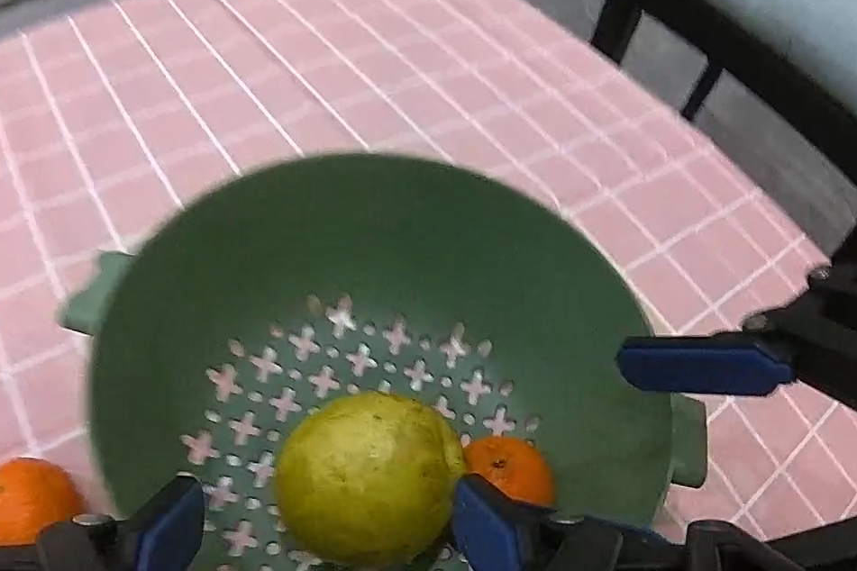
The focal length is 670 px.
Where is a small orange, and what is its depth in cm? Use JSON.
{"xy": [509, 466], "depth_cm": 24.0}
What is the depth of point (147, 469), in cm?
22.0
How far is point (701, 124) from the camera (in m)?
1.115
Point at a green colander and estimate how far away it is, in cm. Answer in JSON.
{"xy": [378, 231], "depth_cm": 29.1}
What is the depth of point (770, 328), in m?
0.150
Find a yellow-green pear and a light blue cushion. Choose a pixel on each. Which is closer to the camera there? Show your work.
Yellow-green pear: at (366, 480), depth ≈ 21.0 cm
Light blue cushion: at (812, 26), depth ≈ 42.0 cm
Comparison: 21.0 < 42.0
Closer to the camera: yellow-green pear
